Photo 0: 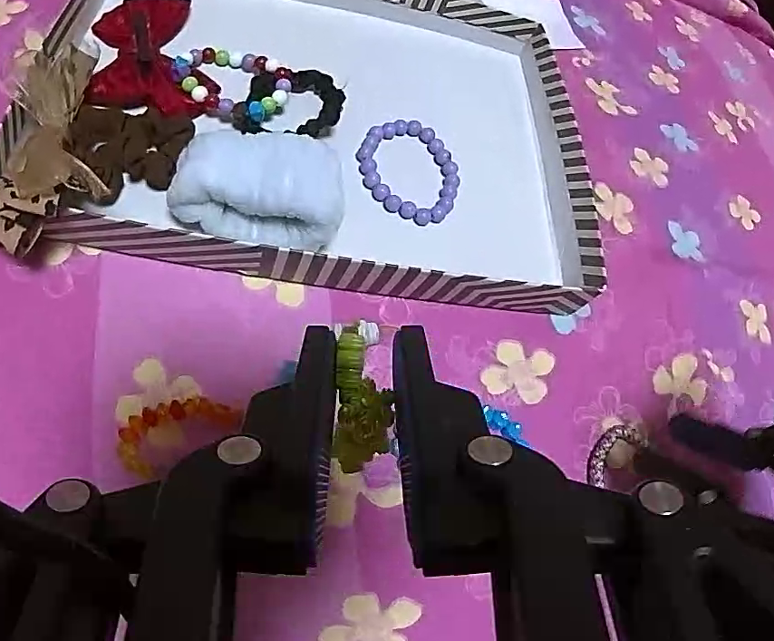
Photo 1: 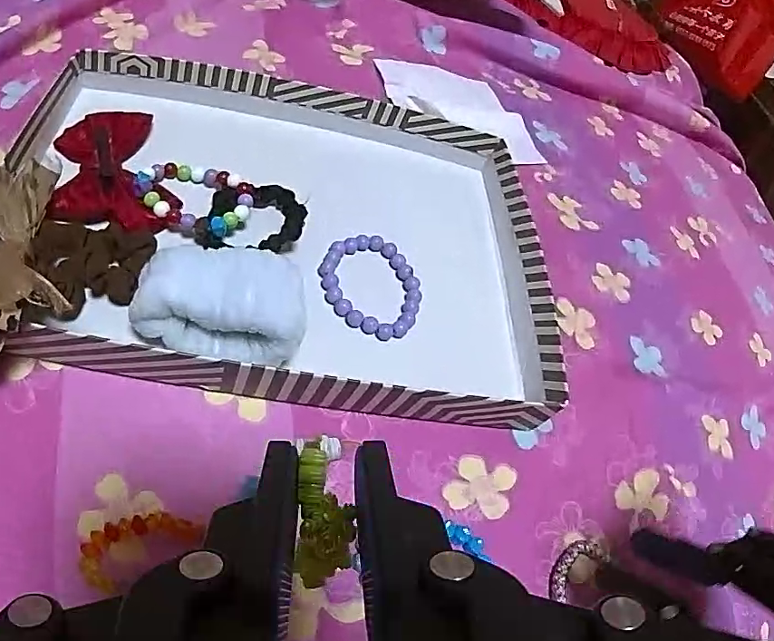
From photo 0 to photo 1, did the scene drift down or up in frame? Down.
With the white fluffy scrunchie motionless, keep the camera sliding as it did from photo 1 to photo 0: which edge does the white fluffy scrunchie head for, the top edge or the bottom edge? The top edge.
